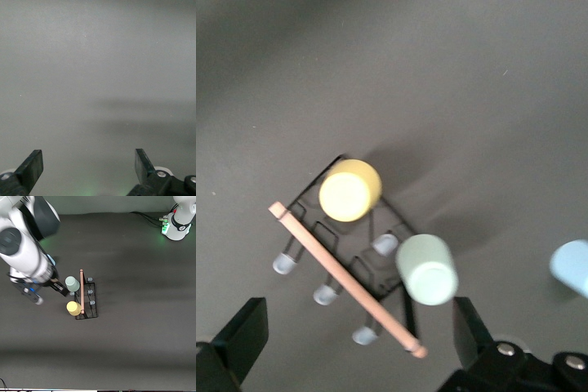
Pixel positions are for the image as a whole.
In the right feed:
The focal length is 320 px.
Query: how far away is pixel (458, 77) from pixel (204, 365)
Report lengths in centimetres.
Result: 47.3
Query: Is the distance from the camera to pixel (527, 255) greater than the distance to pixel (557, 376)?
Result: yes
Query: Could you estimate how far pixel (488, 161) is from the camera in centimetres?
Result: 50.9
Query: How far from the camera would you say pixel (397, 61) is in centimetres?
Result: 46.7
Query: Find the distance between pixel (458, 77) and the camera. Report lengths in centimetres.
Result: 47.7
